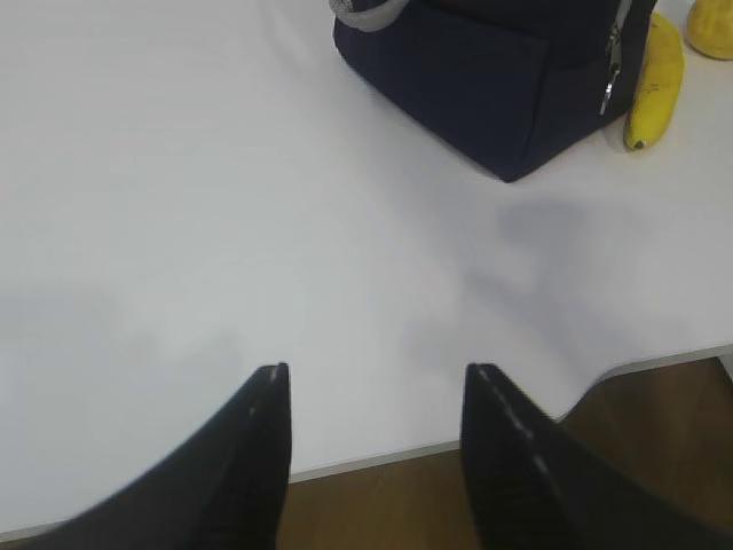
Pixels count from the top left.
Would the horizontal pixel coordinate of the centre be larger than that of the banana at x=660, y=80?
no
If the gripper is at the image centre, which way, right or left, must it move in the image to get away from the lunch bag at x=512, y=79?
left
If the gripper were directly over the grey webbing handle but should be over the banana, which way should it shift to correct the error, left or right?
right
